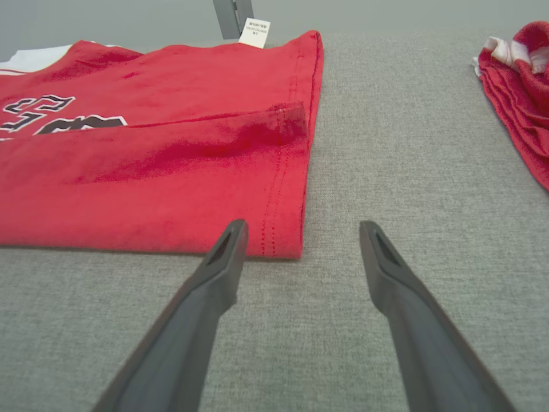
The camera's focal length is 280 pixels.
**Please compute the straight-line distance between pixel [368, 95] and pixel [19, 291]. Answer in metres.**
0.252 metres

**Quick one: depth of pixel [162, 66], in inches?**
11.1 inches

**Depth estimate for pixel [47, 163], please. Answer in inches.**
7.4 inches

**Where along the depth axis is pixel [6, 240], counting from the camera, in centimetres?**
17.0 centimetres

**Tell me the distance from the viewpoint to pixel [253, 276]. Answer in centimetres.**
13.9 centimetres

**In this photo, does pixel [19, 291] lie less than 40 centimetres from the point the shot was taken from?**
yes

